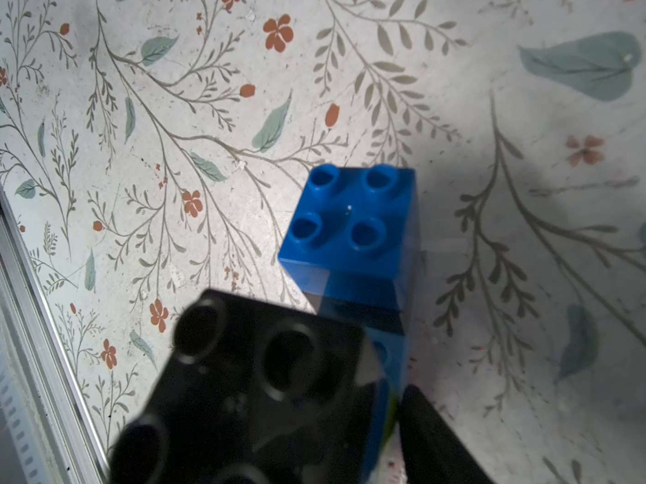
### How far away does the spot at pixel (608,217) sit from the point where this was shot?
I'd estimate 10.2 cm.

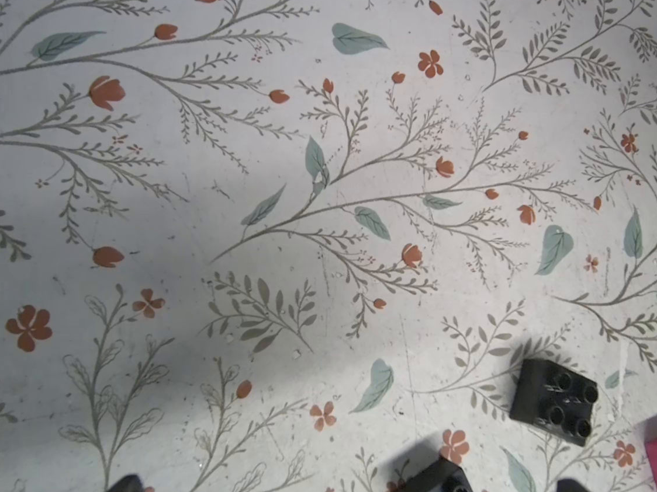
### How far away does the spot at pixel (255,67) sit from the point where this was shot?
I'd estimate 21.7 cm.

